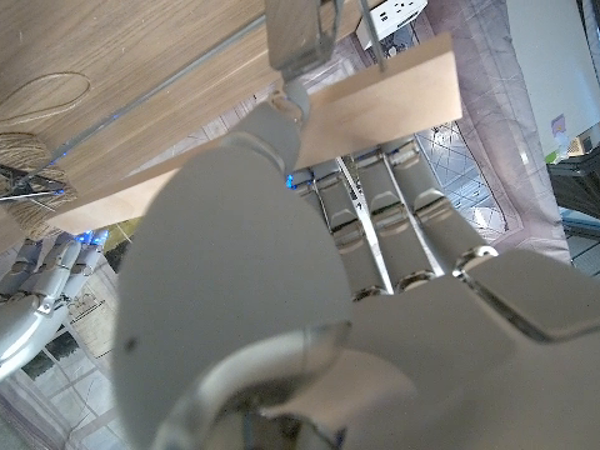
[INFO] farther-by the surface at (489, 34) vs the surface at (106, 21) (inches): 14.2
[INFO] farther-by the surface at (591, 174) vs the surface at (513, 193) (inches): 34.8
[INFO] farther-by the surface at (496, 56) vs the surface at (226, 75) (inches): 5.2
[INFO] the surface at (199, 76) camera range (inches): 18.2
